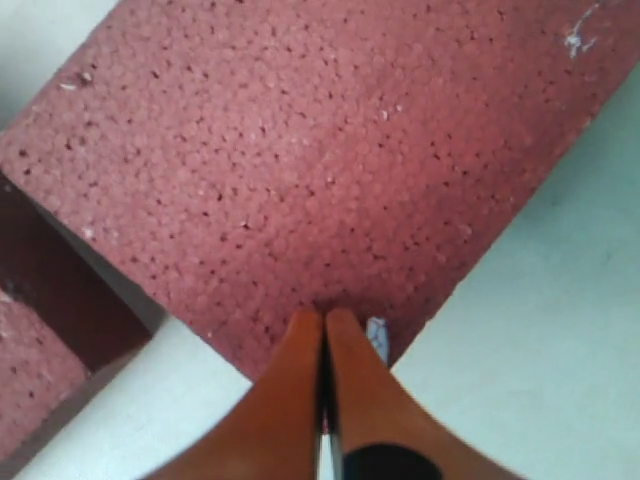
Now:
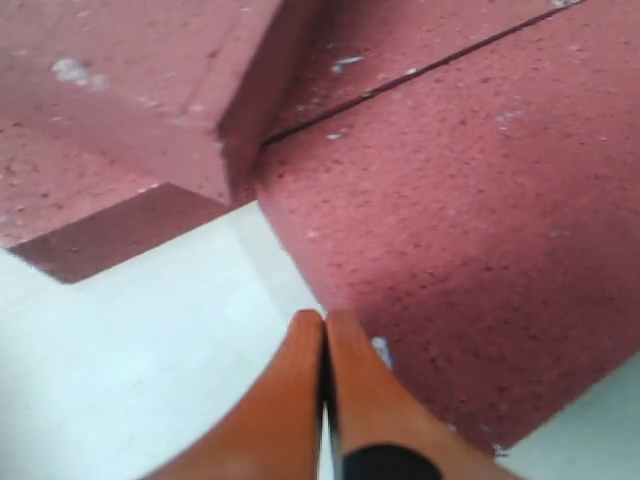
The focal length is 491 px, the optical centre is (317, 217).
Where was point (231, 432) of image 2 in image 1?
on the gripper
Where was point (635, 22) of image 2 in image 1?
out of view
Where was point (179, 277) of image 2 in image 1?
out of view
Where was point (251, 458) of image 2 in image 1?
on the gripper
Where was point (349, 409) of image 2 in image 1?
on the gripper
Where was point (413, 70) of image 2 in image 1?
out of view
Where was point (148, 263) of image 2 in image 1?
out of view
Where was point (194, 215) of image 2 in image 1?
out of view
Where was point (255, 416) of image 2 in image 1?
on the gripper
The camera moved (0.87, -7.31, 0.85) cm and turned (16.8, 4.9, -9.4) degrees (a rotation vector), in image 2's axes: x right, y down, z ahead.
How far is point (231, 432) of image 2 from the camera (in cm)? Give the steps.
Match in image 1: it moves with the camera, so can't triangulate
Depth by eye ≈ 6.9 cm
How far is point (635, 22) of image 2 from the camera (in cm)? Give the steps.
Match in image 1: out of view, so can't triangulate
Depth by eye ≈ 21.7 cm
